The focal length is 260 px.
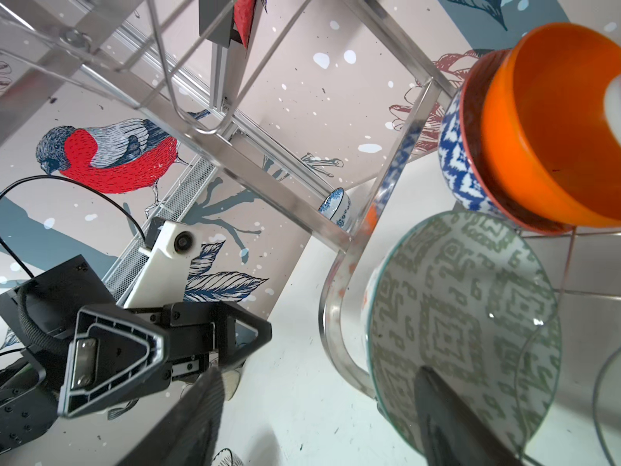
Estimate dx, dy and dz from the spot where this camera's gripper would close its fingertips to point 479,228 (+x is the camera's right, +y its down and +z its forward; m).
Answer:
(0.095, -0.052, 0.052)

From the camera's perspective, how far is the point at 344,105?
54.0 cm

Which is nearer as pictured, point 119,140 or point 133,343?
point 133,343

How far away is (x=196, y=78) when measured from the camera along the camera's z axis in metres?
0.72

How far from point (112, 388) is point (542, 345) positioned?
26.1 cm

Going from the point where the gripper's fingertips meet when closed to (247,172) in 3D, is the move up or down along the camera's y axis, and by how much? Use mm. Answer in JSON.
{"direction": "up", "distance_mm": 82}

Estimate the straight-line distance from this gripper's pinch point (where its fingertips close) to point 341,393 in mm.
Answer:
278

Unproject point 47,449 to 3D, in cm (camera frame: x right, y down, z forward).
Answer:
(-56.5, 43.6, 59.0)

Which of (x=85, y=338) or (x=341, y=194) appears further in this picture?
(x=341, y=194)

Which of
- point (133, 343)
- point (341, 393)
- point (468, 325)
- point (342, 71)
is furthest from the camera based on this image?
point (342, 71)

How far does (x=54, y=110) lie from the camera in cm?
63.3

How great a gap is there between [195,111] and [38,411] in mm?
685

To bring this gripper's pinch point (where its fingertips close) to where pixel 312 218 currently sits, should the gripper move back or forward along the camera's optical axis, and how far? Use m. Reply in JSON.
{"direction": "forward", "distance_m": 0.072}

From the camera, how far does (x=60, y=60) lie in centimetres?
12.3

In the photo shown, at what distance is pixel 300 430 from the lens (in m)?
0.36

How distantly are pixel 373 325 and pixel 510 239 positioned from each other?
0.10m

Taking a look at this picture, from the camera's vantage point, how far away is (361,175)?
70.4 cm

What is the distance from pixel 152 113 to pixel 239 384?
0.64m

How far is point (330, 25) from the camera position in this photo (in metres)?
0.42

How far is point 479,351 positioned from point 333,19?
46.5 centimetres

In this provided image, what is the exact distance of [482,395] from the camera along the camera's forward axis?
153 mm

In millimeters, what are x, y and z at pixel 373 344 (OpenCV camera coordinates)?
(29, 48, 119)

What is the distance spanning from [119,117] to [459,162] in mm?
814

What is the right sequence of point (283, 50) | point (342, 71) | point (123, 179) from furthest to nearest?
point (123, 179) → point (283, 50) → point (342, 71)

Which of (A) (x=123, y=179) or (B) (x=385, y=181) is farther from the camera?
(A) (x=123, y=179)

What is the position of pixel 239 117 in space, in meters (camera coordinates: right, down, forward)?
(-0.202, -0.312, 0.755)

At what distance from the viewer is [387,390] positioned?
120mm
